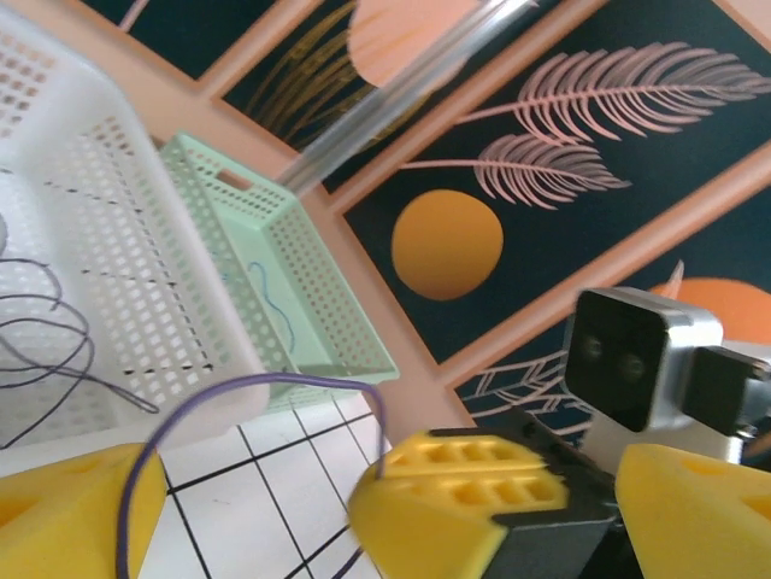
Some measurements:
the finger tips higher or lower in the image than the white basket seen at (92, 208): Lower.
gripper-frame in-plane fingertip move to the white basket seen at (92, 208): 0.246 m left / 0.040 m down.
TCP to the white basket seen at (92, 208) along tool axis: 0.314 m.
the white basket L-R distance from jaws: 0.246 m left.
